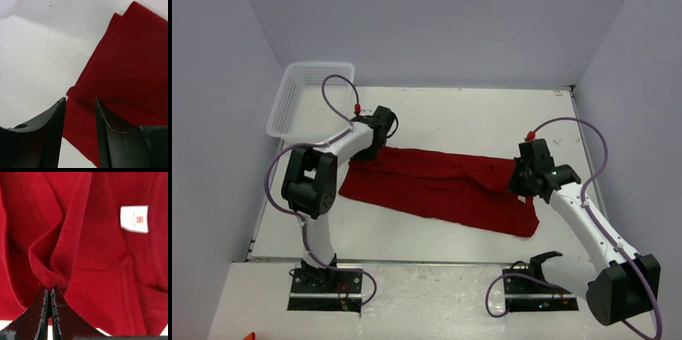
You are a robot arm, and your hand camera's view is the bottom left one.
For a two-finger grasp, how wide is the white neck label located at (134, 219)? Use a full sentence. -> The estimated width of the white neck label located at (134, 219) is 2.5 centimetres.
